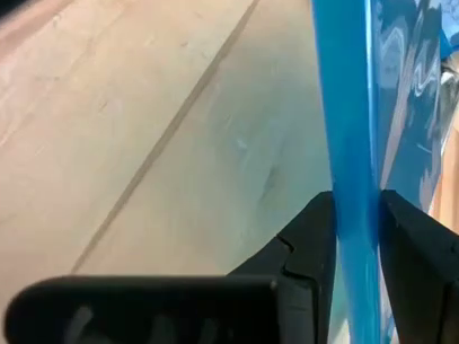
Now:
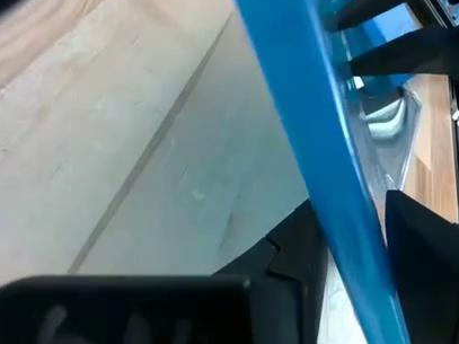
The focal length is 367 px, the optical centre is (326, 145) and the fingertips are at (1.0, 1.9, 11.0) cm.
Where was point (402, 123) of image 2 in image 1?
[443, 98]
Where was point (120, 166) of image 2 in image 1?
[166, 106]
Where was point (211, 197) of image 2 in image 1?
[254, 149]
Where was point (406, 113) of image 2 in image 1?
[448, 88]
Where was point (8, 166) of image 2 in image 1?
[60, 94]
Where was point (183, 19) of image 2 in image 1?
out of view
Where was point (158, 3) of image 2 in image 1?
out of view
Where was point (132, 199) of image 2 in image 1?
[178, 140]
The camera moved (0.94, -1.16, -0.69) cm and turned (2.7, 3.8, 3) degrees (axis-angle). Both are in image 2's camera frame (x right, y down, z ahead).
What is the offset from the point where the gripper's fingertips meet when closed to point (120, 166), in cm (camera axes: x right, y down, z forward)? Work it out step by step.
In image 1: (166, 106)
Lens distortion: small
With the camera's turn undone = (166, 106) rotated by (-2.7, -3.8, -3) degrees = (135, 132)
Shift in y = 132 - 166 = -34 px
Pixels from centre = 132 - 145 = -13 px
Depth = (focal length × move down - pixels from centre × move ahead) / shift = (367 × (-1.16) - (-13) × (-0.69)) / (-34) = (-425.72 - 8.97) / (-34) = -434.69 / (-34) = 12.8 cm
Right of the camera = (x - centre x) × depth / focal length = (120 - 326) × 12.8 / 367 = -7.2 cm
Down from the camera = (y - centre y) × depth / focal length = (166 - 145) × 12.8 / 367 = 0.7 cm
From the fingertips = (right, down, depth) - fingertips = (-7.2, 0.7, 12.8) - (1.0, 1.9, 11.0) = (-8.2, -1.2, 1.8) cm
If I closed now, would that point be between the fingertips? no
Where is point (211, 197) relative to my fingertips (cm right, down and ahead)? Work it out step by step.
In image 1: (254, 149)
Lens distortion: small
With the camera's turn undone = (254, 149) rotated by (-2.7, -3.8, -3) degrees = (229, 171)
Shift in y = 171 - 197 = -26 px
Pixels from centre = 171 - 145 = 26 px
Depth = (focal length × move down - pixels from centre × move ahead) / shift = (367 × (-1.16) - 26 × (-0.69)) / (-26) = (-425.72 - (-17.94)) / (-26) = -407.78 / (-26) = 15.7 cm
Right of the camera = (x - centre x) × depth / focal length = (211 - 326) × 15.7 / 367 = -4.9 cm
Down from the camera = (y - centre y) × depth / focal length = (197 - 145) × 15.7 / 367 = 2.2 cm
From the fingertips = (right, down, depth) - fingertips = (-4.9, 2.2, 15.7) - (1.0, 1.9, 11.0) = (-5.9, 0.3, 4.7) cm
If I closed now, would that point be between the fingertips? no
